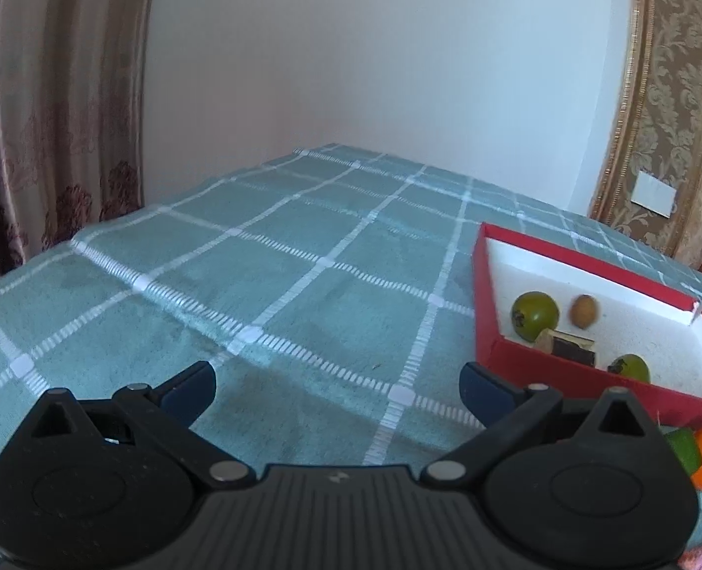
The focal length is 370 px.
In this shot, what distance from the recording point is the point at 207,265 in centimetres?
25.5

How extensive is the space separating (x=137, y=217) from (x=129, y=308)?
0.491ft

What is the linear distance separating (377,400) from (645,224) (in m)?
1.035

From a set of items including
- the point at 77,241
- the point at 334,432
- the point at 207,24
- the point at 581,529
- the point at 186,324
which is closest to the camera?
the point at 581,529

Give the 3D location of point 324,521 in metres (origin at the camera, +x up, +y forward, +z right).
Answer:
(-0.037, 0.050, -0.004)

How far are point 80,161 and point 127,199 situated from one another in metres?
0.239

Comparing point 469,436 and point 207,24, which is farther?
point 207,24

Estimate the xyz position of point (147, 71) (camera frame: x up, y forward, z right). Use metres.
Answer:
(0.569, 0.761, -0.540)

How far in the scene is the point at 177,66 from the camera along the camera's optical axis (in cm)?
75.9

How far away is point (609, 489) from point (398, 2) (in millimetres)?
930

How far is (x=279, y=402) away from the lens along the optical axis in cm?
16.6

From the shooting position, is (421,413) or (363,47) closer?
(421,413)

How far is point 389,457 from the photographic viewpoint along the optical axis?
15.1cm

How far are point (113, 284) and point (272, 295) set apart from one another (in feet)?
0.366

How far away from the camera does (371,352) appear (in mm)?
210

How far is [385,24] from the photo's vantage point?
0.701 meters

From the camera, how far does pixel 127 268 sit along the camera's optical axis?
9.08 inches

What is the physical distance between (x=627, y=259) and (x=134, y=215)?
26.33 inches

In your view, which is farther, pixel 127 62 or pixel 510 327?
pixel 127 62

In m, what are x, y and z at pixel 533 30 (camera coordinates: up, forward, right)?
(0.613, 0.661, 0.452)

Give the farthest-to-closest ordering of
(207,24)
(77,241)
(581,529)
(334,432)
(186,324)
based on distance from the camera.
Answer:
(207,24)
(77,241)
(186,324)
(334,432)
(581,529)

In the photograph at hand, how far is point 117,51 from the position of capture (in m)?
0.679

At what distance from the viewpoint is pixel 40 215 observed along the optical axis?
502mm
